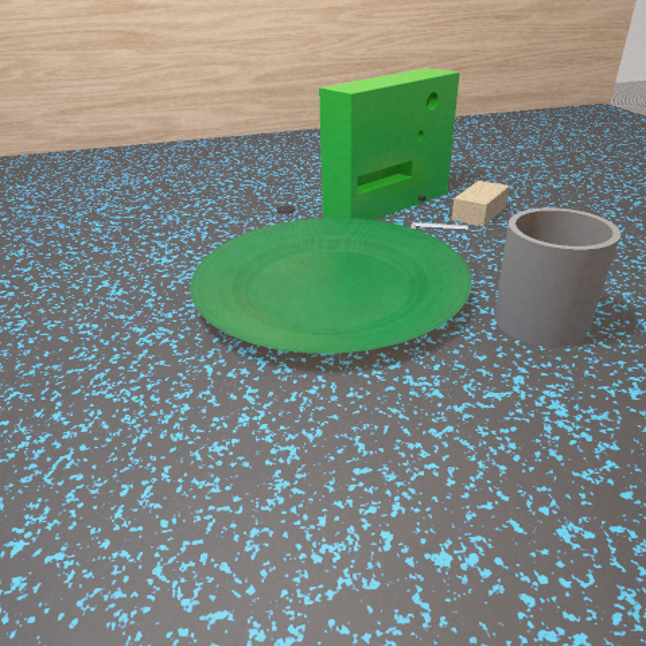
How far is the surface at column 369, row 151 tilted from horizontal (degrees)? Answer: 90
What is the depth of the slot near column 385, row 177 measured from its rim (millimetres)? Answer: 20
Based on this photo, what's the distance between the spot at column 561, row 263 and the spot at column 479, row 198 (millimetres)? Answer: 244
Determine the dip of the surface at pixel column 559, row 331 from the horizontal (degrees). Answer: 88
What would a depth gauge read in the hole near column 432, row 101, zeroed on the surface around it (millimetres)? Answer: 12
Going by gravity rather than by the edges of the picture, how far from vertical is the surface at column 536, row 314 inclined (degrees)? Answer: 2
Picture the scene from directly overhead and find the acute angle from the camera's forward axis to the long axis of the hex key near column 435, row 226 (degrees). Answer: 76
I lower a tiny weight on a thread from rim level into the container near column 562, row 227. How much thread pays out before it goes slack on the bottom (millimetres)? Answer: 77
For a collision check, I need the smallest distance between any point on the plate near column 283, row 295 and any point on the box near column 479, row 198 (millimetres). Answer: 81
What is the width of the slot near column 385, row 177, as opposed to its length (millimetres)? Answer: 20
